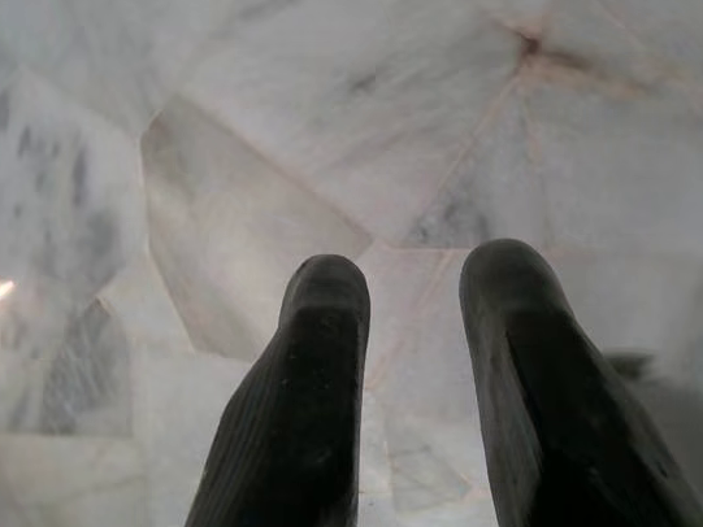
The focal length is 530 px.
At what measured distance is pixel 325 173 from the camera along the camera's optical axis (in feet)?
2.235

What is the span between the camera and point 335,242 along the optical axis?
26.65 inches

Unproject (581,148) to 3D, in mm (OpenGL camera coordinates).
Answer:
(286, 144, -634)

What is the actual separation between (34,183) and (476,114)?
2.009ft

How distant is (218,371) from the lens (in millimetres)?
699

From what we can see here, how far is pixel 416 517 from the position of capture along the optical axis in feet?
2.145

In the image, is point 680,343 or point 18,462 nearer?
point 680,343

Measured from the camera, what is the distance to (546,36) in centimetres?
64.3

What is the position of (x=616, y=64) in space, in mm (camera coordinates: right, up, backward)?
(331, 250, -630)

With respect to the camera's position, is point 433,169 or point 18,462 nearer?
point 433,169

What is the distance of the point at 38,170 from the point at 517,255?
2.684 ft

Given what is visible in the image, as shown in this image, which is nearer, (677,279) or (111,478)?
(677,279)

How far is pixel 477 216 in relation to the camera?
2.138 ft

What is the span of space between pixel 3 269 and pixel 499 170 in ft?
2.260

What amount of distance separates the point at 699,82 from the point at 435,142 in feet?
1.092

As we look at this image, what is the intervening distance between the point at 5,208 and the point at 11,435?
31.9 cm

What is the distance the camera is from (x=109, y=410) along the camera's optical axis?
0.727m

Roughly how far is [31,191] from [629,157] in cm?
79.9

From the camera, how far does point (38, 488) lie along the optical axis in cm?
76.5

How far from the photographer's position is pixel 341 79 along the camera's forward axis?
68.1cm

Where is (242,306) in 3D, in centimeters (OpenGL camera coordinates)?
(-14.2, -5.6, -69.5)
